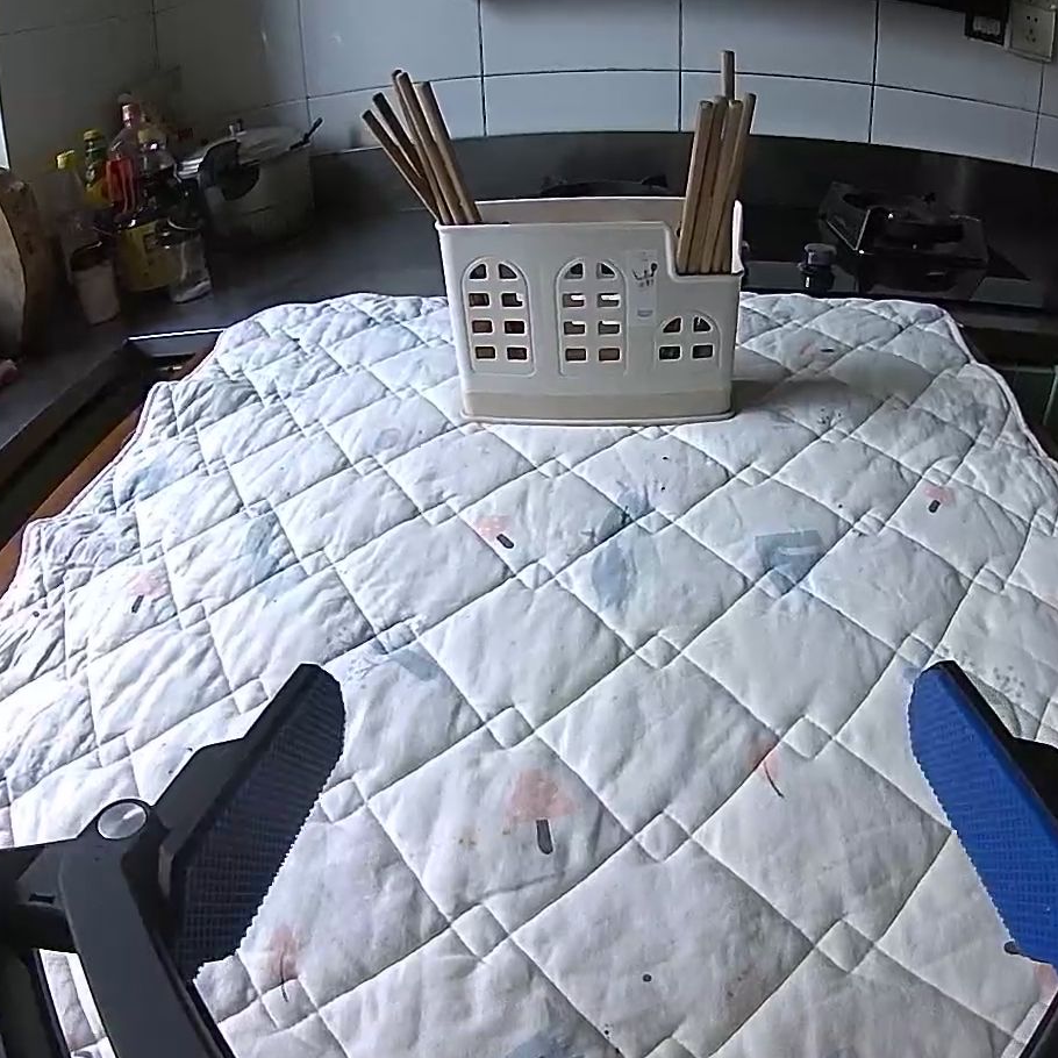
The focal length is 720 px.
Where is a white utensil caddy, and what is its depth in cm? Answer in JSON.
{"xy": [574, 313], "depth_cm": 45.4}
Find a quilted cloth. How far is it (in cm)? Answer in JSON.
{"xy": [626, 895], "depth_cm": 22.6}
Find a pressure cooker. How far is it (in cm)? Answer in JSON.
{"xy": [251, 177], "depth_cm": 92.9}
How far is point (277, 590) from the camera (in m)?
0.36
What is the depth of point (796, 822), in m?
0.25
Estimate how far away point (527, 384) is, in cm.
48.8
